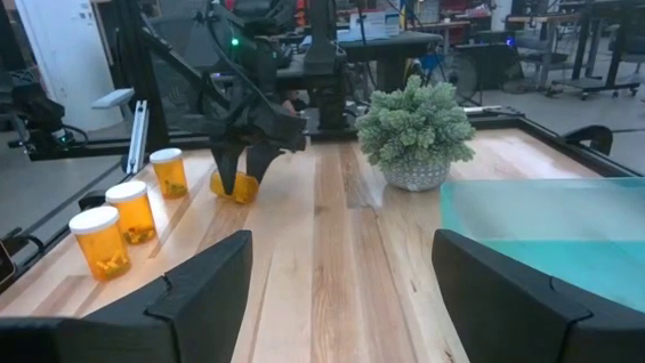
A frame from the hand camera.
For the spot at column 309, row 2 versus the spot at column 285, row 192, closer to the camera is the spot at column 285, row 192.
From the lens, the spot at column 390, row 35 is about 1.28 m away.
The camera sees the spot at column 327, row 73 at a depth of 0.67 m.
